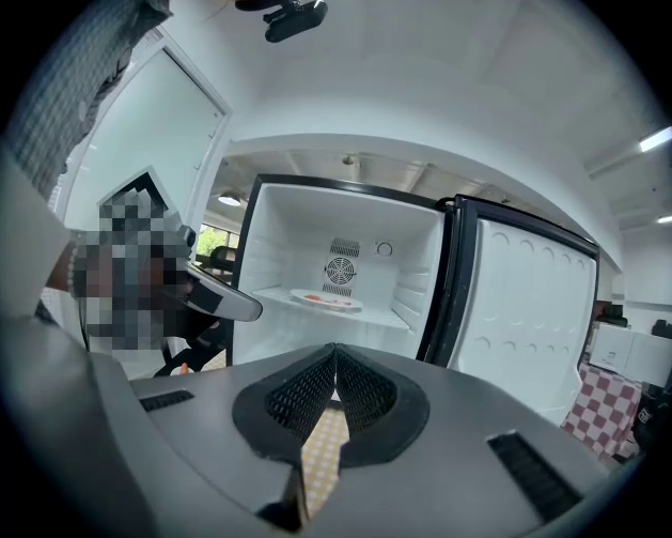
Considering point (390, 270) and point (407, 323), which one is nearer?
point (407, 323)

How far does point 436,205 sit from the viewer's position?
0.27 metres

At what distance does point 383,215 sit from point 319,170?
3501 millimetres

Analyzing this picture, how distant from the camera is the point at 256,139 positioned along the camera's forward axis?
116.0 centimetres

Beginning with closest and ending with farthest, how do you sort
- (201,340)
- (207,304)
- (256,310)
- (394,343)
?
(207,304) < (256,310) < (394,343) < (201,340)

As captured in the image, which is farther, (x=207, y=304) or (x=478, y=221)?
(x=478, y=221)

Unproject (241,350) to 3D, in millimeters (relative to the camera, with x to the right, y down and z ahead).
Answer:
(-222, 192, 329)

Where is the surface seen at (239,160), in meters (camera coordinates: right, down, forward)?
(-2.126, -2.367, 2.854)

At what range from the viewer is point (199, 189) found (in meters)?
1.03

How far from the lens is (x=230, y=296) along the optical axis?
13.0cm

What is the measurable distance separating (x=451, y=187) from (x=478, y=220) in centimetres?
383.7

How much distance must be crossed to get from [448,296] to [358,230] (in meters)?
0.32

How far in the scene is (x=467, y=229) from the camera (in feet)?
0.70

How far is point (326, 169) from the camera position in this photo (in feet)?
10.14

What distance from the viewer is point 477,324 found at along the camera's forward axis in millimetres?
197

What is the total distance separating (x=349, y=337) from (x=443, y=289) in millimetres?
333

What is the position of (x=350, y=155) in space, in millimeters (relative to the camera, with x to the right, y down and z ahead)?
(248, -1914, 2386)

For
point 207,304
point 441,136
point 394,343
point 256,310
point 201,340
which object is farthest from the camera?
point 441,136

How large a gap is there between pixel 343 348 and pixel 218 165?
5.879ft

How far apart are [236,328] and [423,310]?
384mm

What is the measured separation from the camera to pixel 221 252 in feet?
3.29

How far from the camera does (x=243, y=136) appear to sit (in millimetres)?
1146

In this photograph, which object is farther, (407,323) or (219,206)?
(219,206)
